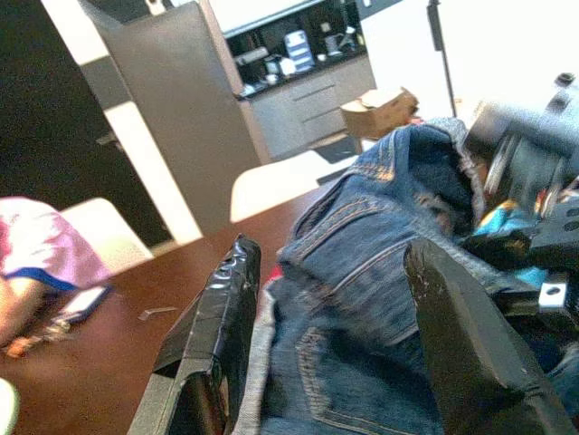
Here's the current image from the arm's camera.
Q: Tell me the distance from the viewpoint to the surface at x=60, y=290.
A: Around 749 millimeters.
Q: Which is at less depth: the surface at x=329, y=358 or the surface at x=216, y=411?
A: The surface at x=216, y=411.
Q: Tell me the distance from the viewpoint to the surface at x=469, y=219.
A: Around 275 millimeters.
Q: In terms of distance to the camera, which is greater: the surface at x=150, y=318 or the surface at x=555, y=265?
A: The surface at x=150, y=318.
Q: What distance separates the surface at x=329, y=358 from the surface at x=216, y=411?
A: Around 208 millimeters.
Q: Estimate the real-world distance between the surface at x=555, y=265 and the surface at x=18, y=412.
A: Around 549 millimeters.
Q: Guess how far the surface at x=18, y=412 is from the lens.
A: Around 431 millimeters.
